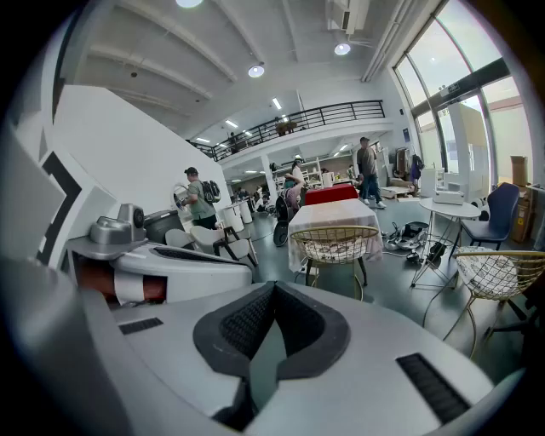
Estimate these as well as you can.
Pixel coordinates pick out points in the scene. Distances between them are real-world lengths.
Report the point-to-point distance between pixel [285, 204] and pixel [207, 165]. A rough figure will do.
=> 3.0 metres
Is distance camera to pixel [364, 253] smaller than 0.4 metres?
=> no
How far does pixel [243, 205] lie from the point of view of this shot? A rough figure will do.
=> 3.9 metres
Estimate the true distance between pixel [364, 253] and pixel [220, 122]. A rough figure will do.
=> 6.4 metres
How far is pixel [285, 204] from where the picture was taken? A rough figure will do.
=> 2.0 metres
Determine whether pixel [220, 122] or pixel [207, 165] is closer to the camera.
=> pixel [207, 165]
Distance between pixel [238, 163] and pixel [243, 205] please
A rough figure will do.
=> 2.5 metres
